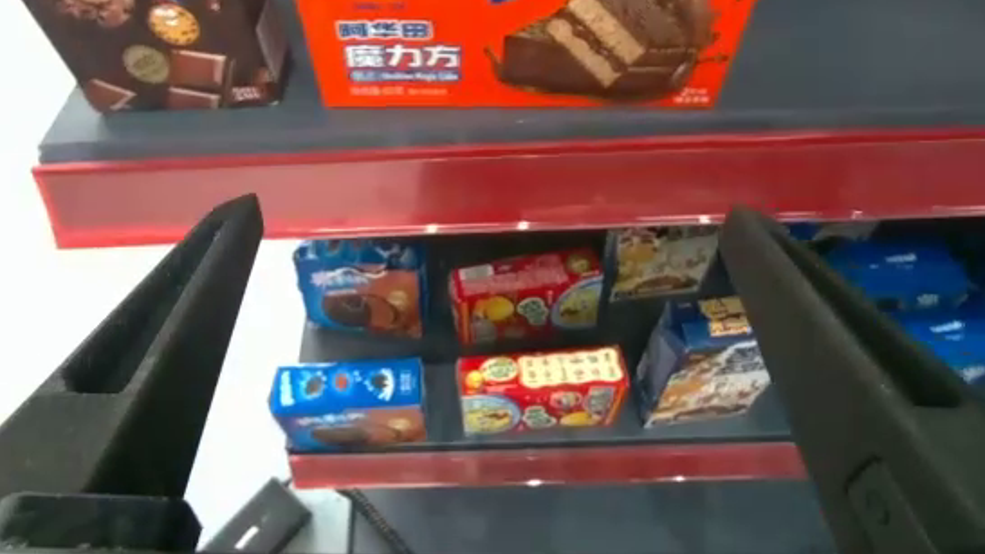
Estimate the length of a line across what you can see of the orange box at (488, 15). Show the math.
Actual span ~ 15.4 cm
Endpoints: (302, 15), (747, 15)
Span in pixels = 747 - 302 = 445 px
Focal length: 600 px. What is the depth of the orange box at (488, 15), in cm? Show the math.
Distance = focal length * actual span / span in pixels = 600 * 15.4 / 445 = 20.8 cm
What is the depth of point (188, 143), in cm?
22.8
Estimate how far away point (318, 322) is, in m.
0.575
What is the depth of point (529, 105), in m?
0.238
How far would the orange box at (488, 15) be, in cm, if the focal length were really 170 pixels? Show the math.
Distance = focal length * actual span / span in pixels = 170 * 15.4 / 445 = 5.9 cm
